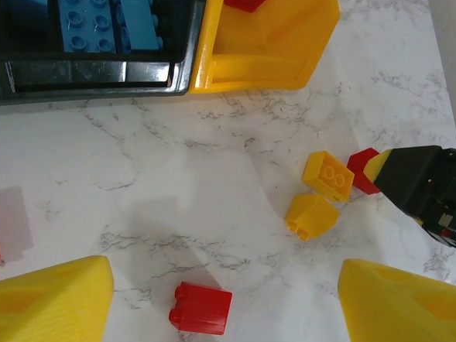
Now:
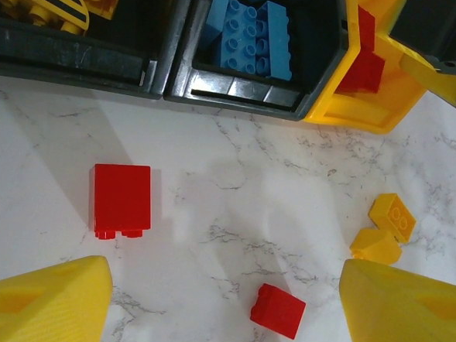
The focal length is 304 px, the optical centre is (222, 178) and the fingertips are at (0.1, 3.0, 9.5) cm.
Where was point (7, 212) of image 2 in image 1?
out of view
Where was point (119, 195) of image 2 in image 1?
out of view
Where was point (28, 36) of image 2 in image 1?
out of view
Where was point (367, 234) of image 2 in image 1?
[300, 202]
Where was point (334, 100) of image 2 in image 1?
[220, 62]
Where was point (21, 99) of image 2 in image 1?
out of view
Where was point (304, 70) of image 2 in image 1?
[175, 32]
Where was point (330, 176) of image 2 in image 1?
[248, 147]
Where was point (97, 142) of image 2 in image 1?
out of view
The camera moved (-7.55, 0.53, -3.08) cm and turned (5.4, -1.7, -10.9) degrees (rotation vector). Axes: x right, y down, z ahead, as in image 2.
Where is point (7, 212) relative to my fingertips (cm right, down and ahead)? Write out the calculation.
In image 1: out of view, so can't triangulate
Depth ≈ 17.2 cm
Right of the camera = (x − centre x) × depth ÷ focal length = (7 − 222) × 17.2 ÷ 304 = -12.2 cm
Down from the camera = (y − centre y) × depth ÷ focal length = (212 − 178) × 17.2 ÷ 304 = 1.9 cm
From the fingertips = (right, down, depth) − fingertips = (-12.2, 1.9, 17.2) − (0.1, 3.0, 9.5) = (-12.3, -1.1, 7.7) cm
Is that point where the fingertips would close? no
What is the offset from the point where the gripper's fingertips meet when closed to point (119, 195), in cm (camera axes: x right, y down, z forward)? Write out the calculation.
In image 1: out of view, so can't triangulate
Depth ≈ 17.4 cm
Right of the camera = (x − centre x) × depth ÷ focal length = (119 − 222) × 17.4 ÷ 304 = -5.9 cm
Down from the camera = (y − centre y) × depth ÷ focal length = (195 − 178) × 17.4 ÷ 304 = 1.0 cm
From the fingertips = (right, down, depth) − fingertips = (-5.9, 1.0, 17.4) − (0.1, 3.0, 9.5) = (-6.0, -2.0, 7.9) cm
Is that point where the fingertips would close? no
